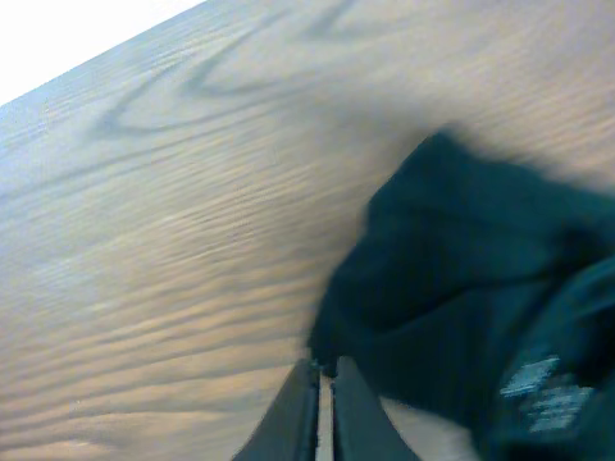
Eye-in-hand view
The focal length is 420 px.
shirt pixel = column 508, row 282
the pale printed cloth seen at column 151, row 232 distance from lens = pale printed cloth not visible
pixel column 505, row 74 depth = 250 mm
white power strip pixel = not found
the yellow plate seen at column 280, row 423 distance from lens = no yellow plate visible
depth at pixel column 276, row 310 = 243 mm
